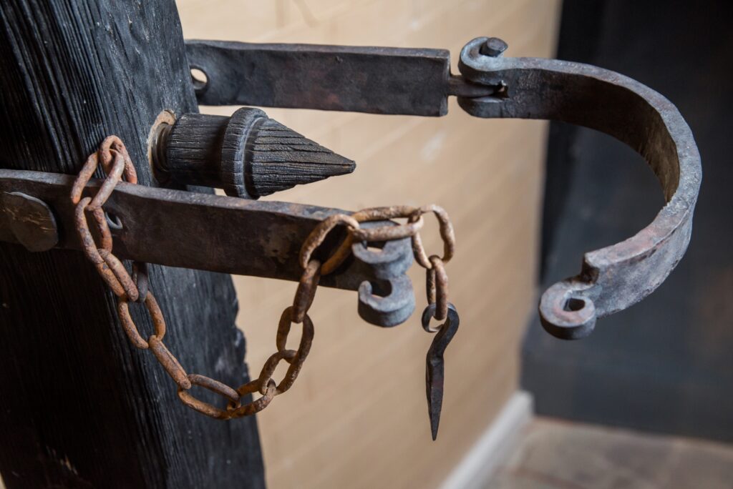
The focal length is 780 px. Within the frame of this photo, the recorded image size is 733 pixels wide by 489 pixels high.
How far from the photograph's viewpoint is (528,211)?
1.93 m

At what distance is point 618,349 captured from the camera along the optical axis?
1.96 metres

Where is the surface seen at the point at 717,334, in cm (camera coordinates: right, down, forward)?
(86, 22, 191)

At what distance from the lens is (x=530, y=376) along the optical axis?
2.09m

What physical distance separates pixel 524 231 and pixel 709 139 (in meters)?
0.47

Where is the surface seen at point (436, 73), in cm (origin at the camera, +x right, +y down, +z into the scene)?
(6, -14, 63)

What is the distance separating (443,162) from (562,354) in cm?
81

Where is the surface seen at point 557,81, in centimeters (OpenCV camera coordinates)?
(15, -13, 61)

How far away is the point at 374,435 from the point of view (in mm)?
1505

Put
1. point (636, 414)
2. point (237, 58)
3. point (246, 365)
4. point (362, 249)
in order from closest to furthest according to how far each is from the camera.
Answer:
point (362, 249), point (237, 58), point (246, 365), point (636, 414)

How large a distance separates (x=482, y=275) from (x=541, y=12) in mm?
574

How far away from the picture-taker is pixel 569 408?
2.08 metres

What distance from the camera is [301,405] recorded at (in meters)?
1.27

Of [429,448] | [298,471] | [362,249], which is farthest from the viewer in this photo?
[429,448]

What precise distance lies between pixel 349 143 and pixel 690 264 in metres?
1.13

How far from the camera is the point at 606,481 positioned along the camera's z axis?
6.28 ft

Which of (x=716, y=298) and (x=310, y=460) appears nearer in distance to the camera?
(x=310, y=460)

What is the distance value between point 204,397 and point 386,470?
0.95m

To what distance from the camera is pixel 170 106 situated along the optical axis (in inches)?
22.8

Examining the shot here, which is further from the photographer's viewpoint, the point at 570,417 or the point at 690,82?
the point at 570,417

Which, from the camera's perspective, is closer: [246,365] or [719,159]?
[246,365]

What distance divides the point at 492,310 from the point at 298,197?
898mm

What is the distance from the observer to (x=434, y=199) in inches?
57.2
